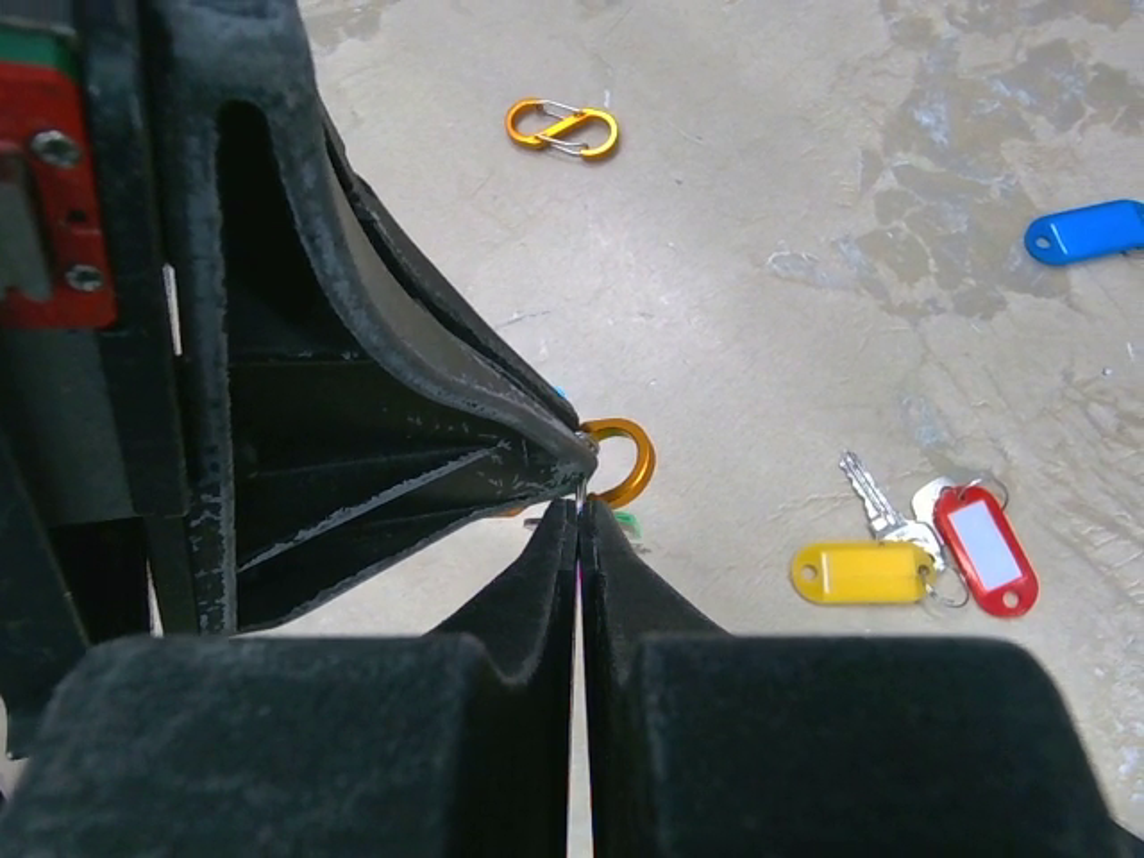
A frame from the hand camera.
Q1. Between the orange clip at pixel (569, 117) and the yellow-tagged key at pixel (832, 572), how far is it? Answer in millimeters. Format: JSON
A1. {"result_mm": 219}

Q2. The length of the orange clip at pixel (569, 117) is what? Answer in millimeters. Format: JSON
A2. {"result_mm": 52}

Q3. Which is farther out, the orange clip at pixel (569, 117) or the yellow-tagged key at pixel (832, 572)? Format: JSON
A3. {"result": "orange clip"}

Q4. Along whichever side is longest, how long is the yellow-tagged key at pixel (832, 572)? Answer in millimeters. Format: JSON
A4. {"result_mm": 49}

